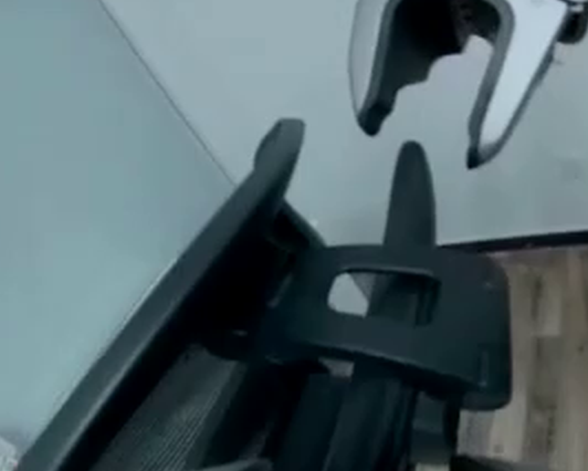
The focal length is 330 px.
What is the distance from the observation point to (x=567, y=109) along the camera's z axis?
862mm

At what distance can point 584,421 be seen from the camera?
677mm

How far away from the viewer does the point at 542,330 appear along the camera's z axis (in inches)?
38.22

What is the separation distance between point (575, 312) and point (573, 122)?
0.676m

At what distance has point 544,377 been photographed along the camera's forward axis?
852 mm

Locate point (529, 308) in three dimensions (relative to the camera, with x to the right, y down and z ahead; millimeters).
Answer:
(897, 254, 1063)

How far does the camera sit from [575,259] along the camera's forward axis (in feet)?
3.552

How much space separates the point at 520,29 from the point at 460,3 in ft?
0.198

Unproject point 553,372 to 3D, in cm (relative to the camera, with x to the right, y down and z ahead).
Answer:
(86.2, 43.1, 84.4)

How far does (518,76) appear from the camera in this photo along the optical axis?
13.7cm

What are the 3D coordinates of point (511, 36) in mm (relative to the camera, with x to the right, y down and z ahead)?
(100, -101, 134)

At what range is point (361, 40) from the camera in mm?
176

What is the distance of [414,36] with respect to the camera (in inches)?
7.41

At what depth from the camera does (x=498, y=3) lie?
138mm
